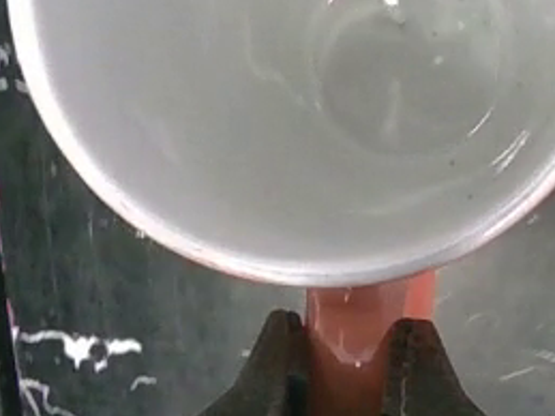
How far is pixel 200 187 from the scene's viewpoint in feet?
0.443

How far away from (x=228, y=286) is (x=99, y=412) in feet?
0.217

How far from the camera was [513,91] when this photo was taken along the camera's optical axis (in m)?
0.150

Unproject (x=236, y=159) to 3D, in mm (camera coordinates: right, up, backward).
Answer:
(-6, 7, -144)

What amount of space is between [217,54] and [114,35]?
0.066 ft

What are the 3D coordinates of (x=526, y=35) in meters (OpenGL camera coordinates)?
(0.041, 0.028, -0.147)

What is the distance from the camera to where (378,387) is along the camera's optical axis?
5.01 inches

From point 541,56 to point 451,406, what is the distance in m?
0.066

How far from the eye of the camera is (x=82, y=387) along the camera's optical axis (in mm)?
304

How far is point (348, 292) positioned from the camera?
13.7cm

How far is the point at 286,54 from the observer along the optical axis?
6.31 inches

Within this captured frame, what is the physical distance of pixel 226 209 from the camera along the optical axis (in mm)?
133

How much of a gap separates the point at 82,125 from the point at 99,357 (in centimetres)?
18.3

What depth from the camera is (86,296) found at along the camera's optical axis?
0.964ft

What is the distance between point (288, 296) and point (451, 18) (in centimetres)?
12.8

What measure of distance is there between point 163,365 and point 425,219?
0.174 m

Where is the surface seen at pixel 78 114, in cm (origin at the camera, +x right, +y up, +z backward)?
(-2.6, 1.2, -12.8)

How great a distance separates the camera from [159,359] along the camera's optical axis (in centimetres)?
29.1
